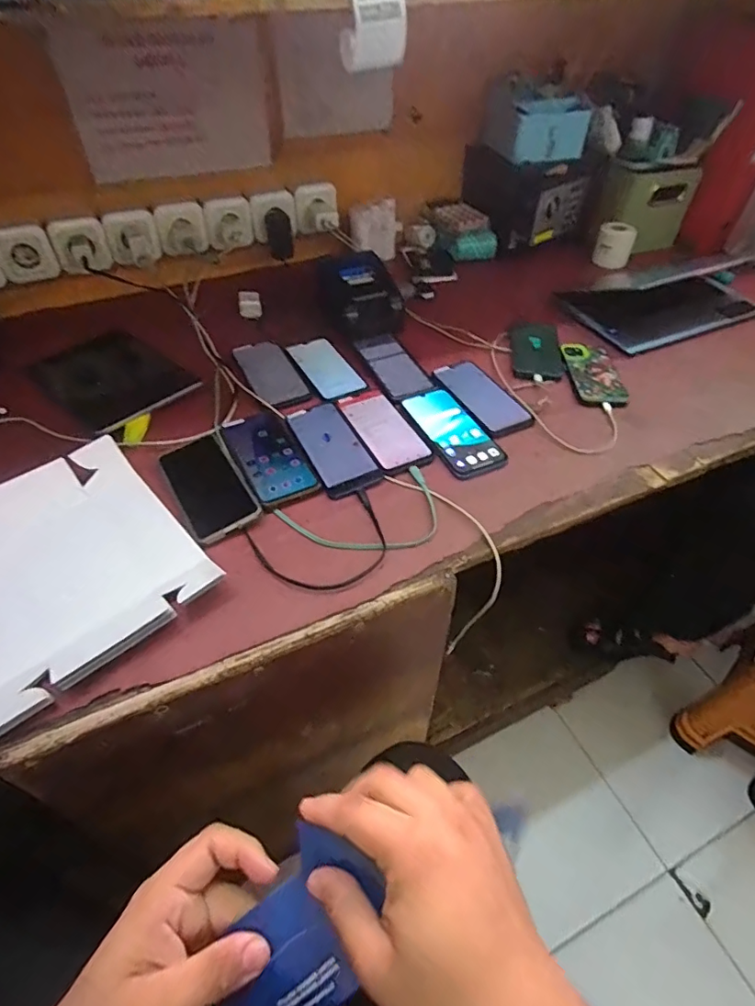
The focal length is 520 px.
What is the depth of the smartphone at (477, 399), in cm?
75.5
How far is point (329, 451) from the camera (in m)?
0.67
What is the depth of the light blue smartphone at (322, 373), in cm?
80.4
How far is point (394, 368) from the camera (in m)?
0.80
